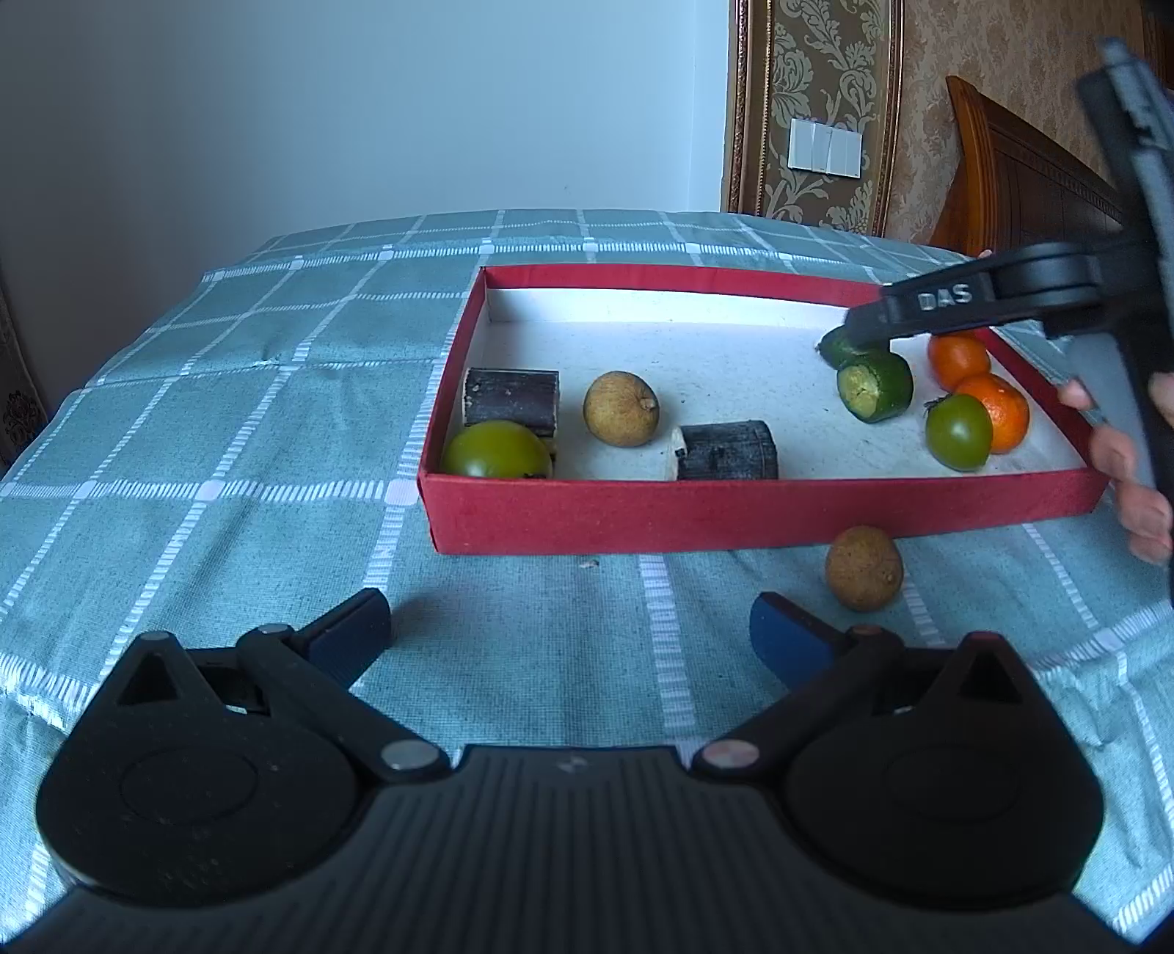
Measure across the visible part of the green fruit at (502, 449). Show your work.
Actual size: about 3.1 cm
Opposite edges: (446, 449), (546, 449)
Size in the image = 546 - 446 = 100 px
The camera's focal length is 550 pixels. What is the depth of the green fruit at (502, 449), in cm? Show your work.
Distance = focal length * actual size / size in the image = 550 * 3.1 / 100 = 17.1 cm
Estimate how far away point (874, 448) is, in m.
0.222
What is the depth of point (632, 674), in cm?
14.1
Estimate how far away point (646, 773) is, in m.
0.057
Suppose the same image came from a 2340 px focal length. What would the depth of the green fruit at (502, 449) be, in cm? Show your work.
Distance = focal length * actual size / size in the image = 2340 * 3.1 / 100 = 72.5 cm
